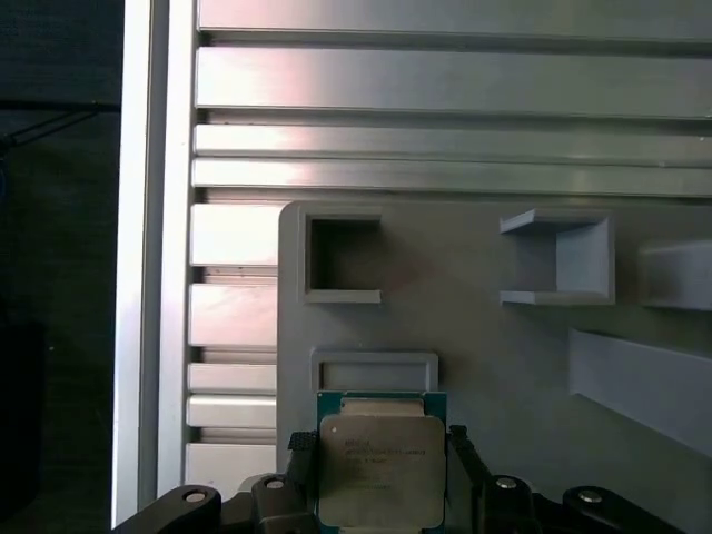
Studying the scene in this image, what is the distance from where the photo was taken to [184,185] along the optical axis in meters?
0.22

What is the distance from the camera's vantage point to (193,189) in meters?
0.22

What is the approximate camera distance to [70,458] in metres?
1.06

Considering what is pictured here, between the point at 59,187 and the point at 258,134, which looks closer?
the point at 258,134

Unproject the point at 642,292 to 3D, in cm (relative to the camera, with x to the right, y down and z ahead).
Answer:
(14.0, 1.0, 21.3)

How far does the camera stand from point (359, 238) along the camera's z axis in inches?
8.43

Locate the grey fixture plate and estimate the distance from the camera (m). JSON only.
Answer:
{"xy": [478, 357], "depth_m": 0.213}

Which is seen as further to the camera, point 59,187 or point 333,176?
point 59,187

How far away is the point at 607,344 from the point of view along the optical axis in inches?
7.31

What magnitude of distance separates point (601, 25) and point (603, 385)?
17.9cm

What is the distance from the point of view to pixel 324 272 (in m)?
0.21

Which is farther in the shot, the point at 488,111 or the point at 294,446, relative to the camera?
the point at 488,111

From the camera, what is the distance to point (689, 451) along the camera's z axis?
0.21 m

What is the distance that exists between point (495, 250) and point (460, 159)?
0.05 metres

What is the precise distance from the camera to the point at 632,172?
0.727 feet

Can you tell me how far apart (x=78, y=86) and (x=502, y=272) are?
1.26 meters

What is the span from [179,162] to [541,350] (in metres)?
0.20

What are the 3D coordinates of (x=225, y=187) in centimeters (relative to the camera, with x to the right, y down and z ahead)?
(-6.5, -4.2, 22.3)

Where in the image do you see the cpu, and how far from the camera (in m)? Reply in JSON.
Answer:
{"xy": [382, 474], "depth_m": 0.147}
